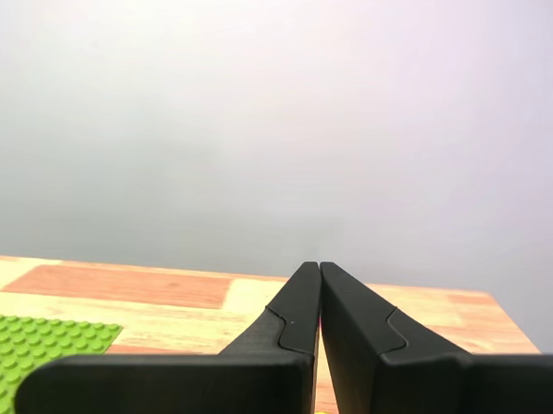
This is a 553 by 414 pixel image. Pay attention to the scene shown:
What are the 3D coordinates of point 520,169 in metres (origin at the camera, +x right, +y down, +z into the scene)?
(0.645, -0.101, 0.950)

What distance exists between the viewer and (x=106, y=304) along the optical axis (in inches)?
17.83

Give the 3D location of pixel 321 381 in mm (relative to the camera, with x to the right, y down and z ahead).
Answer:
(43, 165, 344)

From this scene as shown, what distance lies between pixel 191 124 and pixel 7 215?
0.635 meters

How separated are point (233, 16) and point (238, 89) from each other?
17.2 cm

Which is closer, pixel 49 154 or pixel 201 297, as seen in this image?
pixel 201 297

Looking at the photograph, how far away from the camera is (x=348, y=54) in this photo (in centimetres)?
91.5

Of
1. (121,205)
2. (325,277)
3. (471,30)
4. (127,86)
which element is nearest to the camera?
(325,277)

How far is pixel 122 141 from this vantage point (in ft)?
3.380

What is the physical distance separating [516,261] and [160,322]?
101.3 centimetres

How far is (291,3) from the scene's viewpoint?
2.927 feet

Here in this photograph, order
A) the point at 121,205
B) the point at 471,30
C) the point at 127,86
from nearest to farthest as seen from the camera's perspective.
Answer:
the point at 471,30 < the point at 127,86 < the point at 121,205

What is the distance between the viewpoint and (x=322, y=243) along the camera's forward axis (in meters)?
1.070

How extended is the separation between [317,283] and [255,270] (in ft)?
3.421

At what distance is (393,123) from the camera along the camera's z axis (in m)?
0.952

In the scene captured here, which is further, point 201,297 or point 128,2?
point 128,2

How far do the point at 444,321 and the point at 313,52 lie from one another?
2.361ft

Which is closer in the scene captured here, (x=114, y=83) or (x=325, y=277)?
(x=325, y=277)

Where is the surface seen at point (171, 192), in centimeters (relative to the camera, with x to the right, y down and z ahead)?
(-29.6, -4.1, 106.2)

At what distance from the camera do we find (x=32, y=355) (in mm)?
363

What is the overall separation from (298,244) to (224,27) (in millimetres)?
609

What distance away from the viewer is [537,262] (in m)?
1.015

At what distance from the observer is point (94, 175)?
106.5cm
